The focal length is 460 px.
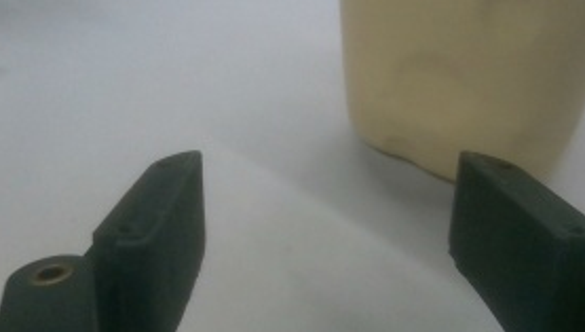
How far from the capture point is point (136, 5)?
1.023ft

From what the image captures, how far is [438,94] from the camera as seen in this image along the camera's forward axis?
0.484 ft

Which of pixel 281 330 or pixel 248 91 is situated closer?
pixel 281 330

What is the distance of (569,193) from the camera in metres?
0.174

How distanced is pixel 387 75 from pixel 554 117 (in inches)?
2.06

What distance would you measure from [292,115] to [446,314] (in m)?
0.112

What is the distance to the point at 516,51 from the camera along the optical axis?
123mm

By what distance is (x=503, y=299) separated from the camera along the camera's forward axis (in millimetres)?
83

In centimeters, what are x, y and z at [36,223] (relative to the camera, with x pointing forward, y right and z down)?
(19.2, -10.7, 2.4)

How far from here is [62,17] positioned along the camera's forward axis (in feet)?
1.020

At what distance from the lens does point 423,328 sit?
14.6cm

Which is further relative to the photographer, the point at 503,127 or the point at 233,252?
the point at 233,252

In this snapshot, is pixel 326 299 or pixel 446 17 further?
pixel 326 299

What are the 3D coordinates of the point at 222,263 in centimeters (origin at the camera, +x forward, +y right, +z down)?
(16.9, -2.6, 3.6)

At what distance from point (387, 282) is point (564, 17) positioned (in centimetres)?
9.5

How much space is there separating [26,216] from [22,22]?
186 millimetres

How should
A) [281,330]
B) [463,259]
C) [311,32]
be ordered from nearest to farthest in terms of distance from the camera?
[463,259] → [281,330] → [311,32]

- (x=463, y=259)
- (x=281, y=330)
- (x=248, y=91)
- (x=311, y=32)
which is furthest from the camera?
(x=311, y=32)

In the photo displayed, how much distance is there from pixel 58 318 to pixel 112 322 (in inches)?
0.51

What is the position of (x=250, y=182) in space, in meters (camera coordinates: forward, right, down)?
(0.194, -0.018, 0.007)

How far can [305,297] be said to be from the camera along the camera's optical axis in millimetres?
157

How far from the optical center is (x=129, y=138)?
221 mm

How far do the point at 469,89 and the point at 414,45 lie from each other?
2.2 cm
